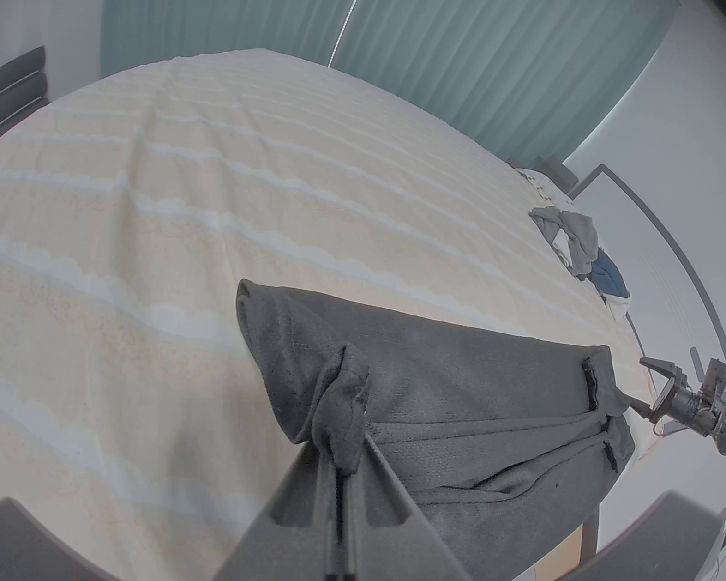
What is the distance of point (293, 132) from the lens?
263mm

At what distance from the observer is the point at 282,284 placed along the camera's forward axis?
138 mm

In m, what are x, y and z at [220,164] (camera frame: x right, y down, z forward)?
(-0.120, -0.112, 0.174)

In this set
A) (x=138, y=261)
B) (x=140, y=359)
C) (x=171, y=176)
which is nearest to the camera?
(x=140, y=359)

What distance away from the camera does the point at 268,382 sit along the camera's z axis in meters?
0.10

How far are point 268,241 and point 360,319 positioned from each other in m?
0.08

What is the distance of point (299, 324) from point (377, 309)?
0.06 meters

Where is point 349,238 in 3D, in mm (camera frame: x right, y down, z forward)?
(-10, -41, 188)

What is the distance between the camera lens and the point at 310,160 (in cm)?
23.4

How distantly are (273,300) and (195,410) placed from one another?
63 mm

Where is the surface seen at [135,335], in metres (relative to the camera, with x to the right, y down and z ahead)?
(-0.108, 0.020, 0.083)

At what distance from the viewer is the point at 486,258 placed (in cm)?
28.2

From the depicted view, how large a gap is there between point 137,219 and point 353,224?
0.16 meters

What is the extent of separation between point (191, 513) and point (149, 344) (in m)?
0.08

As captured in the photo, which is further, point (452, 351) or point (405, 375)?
point (452, 351)

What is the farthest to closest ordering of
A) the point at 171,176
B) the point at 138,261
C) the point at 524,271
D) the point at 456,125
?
1. the point at 456,125
2. the point at 524,271
3. the point at 171,176
4. the point at 138,261

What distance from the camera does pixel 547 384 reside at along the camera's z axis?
198 mm

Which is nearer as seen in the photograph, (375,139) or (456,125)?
(375,139)

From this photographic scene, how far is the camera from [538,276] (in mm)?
355

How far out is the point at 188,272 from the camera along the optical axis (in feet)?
0.37

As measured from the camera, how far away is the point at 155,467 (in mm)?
59

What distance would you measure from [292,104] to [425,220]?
11.87 inches

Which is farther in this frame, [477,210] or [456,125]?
[456,125]
